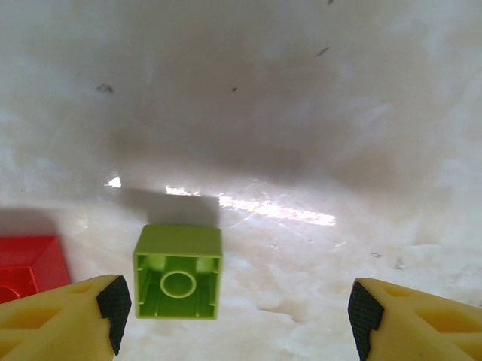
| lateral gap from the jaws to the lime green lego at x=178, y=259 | 2.3cm left |
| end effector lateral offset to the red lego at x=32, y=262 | 7.5cm left |
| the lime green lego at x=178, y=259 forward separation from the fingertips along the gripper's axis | 1.7cm |
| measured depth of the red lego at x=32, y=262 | 10.7cm |
